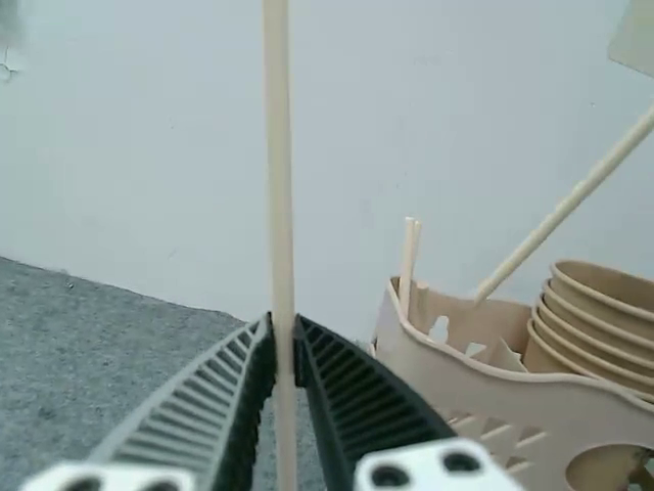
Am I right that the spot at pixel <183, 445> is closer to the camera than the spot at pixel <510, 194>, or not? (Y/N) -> Y
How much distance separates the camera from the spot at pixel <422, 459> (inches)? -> around 2.8 inches
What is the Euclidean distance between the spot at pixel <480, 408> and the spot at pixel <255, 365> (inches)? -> around 5.9 inches
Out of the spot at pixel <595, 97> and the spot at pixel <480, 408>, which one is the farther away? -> the spot at pixel <595, 97>
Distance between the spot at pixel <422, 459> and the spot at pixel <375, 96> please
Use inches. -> around 14.8 inches
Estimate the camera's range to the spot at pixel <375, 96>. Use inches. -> around 16.1 inches
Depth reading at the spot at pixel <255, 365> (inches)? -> around 4.3 inches
